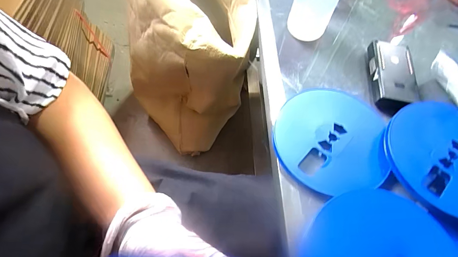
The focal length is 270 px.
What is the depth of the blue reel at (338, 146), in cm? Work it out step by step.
Edges: (272, 137), (383, 137)
Actual size ≈ 16.6 cm
Size in pixels = 383 − 272 = 111 px
Depth = focal length × actual size ÷ size in pixels = 270 × 16.6 ÷ 111 = 40.4 cm
